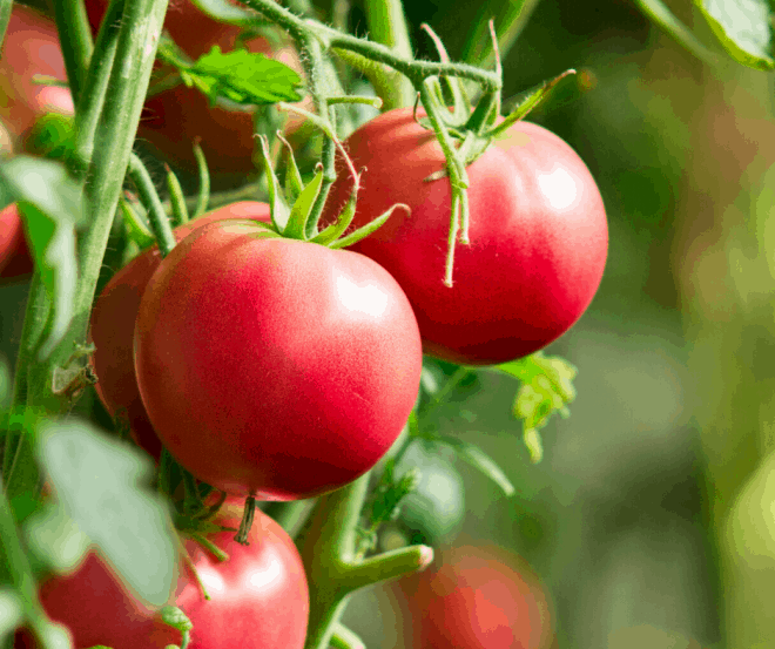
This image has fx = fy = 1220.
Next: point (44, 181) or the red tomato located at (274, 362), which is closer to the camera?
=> point (44, 181)
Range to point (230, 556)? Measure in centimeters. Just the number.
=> 34.5
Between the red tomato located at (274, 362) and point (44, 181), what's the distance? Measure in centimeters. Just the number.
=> 9.0
